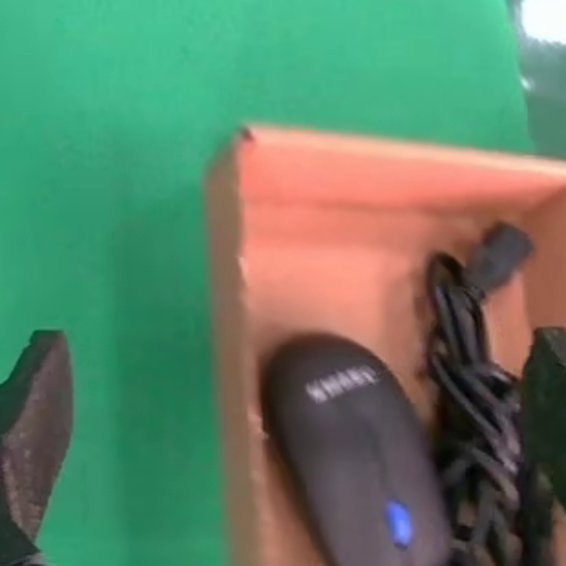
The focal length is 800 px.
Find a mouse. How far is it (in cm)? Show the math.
Location: (340, 417)
Edges: (296, 488), (424, 430)
Size in pixels = √((424 - 296)² + (488 - 430)²) = 141 px
Physical size ≈ 5.7 cm
Depth = focal length · physical size / size in pixels = 800 · 5.7 / 141 = 32.3 cm
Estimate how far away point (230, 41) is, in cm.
38.5
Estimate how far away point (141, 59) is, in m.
0.363
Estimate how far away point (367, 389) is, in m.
0.309
